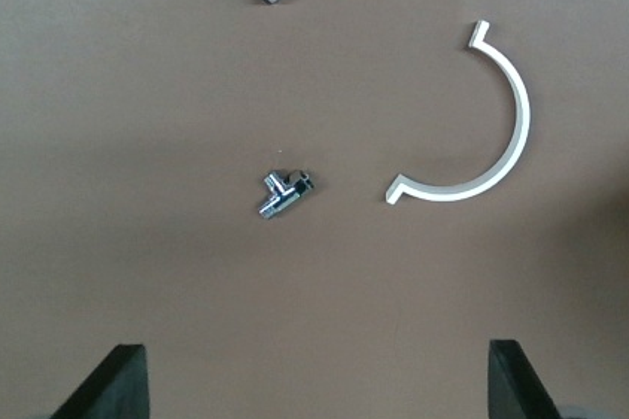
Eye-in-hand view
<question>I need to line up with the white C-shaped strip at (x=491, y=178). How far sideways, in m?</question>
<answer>0.138 m right</answer>
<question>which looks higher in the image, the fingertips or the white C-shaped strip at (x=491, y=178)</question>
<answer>The white C-shaped strip at (x=491, y=178)</answer>
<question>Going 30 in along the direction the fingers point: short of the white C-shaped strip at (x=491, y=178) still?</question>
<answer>No</answer>
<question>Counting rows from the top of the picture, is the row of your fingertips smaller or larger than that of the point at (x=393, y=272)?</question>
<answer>Larger</answer>
